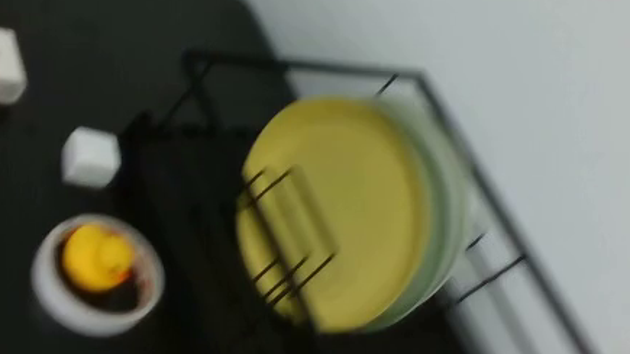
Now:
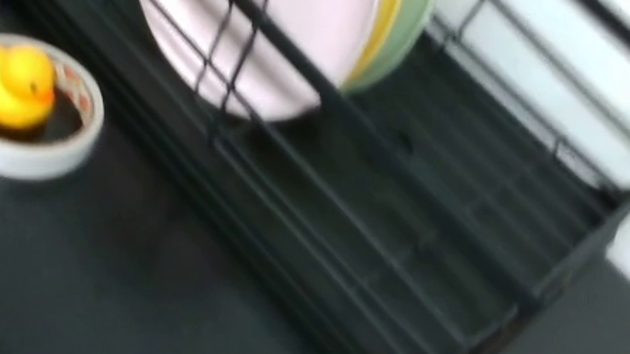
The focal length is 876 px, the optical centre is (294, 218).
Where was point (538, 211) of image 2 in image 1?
out of view
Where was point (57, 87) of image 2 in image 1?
[131, 270]
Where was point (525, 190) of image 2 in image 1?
out of view
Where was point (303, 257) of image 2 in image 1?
out of view
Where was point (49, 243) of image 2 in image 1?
out of view
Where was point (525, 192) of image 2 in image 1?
out of view
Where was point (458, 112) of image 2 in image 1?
out of view
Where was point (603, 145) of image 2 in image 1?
out of view
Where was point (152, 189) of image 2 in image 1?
out of view
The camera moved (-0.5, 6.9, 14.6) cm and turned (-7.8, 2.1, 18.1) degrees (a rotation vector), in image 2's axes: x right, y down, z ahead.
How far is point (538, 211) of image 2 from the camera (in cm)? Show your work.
Same point in image 1: out of view, so can't triangulate
Estimated depth ≈ 65.8 cm
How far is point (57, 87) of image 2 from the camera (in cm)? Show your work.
Same point in image 1: (131, 270)
Lens distortion: small
Corrected for the turn = (131, 270) rotated by (7.8, -2.1, -18.1) degrees = (104, 206)
Shift in y = 206 - 87 = 119 px
Pixels from centre = 206 - 218 = -12 px
Depth = (focal length * move down - pixels from centre * move ahead) / shift = (876 * 6.9 - (-12) * 14.6) / 119 = (6044.4 - (-175.2)) / 119 = 6219.6 / 119 = 52.3 cm
